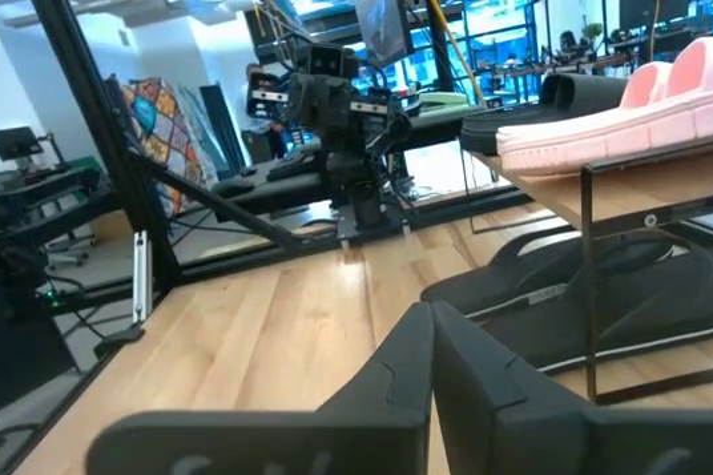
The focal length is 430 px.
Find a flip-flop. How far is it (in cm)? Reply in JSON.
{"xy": [697, 294], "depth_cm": 37.6}
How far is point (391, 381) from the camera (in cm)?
6.6
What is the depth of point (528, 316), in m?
0.412
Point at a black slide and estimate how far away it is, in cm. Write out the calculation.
Position in the image: (576, 95)
Opposite edges: (461, 138), (614, 78)
Apparent span = √((614 − 461)² + (138 − 78)²) = 164 px
Real span ≈ 17.6 cm
Distance = focal length × real span ÷ apparent span = 430 × 17.6 ÷ 164 = 46.1 cm
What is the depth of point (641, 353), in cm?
34.9
